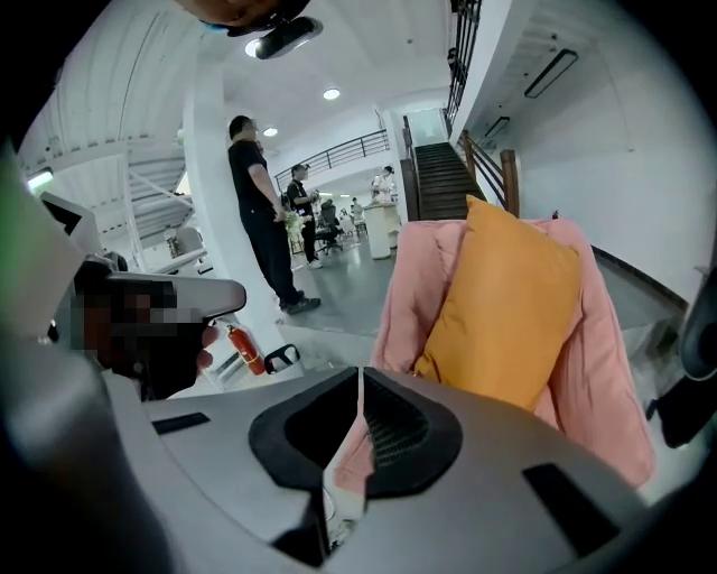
Prompt: How far from the camera would you say the surface at (412, 187) is? Report lengths in metres. Leave out the unit.
Response: 2.02

Prompt: depth from camera for the cushion seen at (504, 297)
Report lengths in metres. Leave out the unit.
Response: 0.28

Prompt: Can you tell me whether the surface at (337, 145) or the surface at (263, 275) is closer to the camera?
Response: surface at (263, 275)

